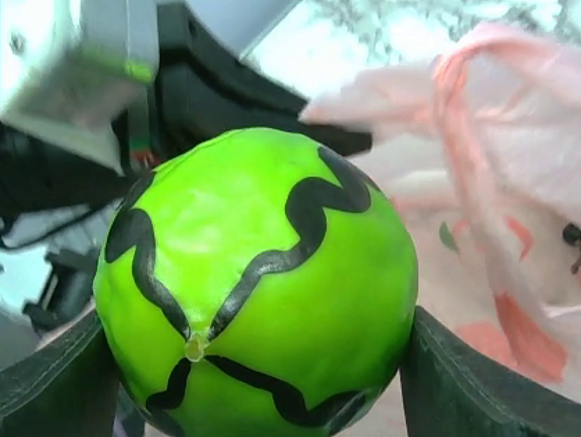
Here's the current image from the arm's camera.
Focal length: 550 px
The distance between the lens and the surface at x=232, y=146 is 12.6 centimetres.
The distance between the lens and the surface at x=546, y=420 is 7.9 centimetres.
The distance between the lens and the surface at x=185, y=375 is 10.9 centimetres.
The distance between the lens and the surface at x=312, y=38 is 68.5 centimetres.
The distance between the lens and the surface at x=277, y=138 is 12.9 centimetres.
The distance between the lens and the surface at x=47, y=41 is 14.0 centimetres.
